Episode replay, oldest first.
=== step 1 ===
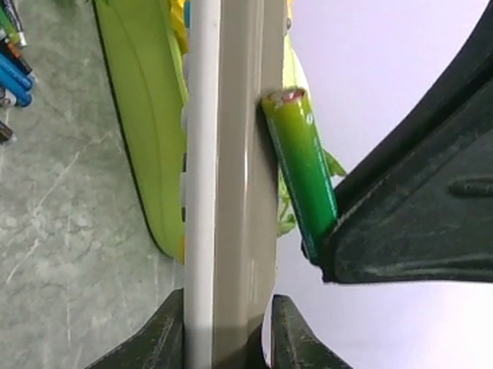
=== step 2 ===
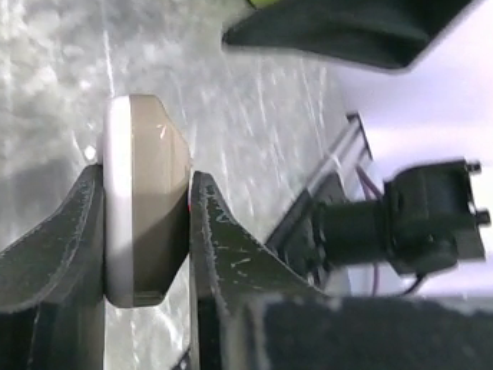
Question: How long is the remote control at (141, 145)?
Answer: ~47 millimetres.

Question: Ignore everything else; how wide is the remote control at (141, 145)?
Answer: ~18 millimetres.

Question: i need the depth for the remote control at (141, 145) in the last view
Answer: ~124 millimetres.

